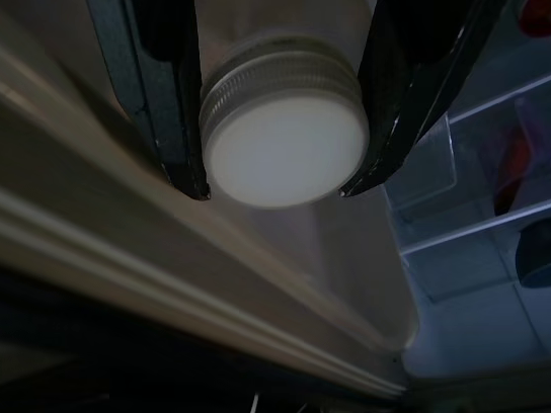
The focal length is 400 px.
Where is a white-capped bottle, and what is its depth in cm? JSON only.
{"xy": [281, 147], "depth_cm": 8.3}
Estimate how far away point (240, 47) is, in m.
0.081
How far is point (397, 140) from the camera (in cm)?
8.1
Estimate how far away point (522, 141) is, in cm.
53.2
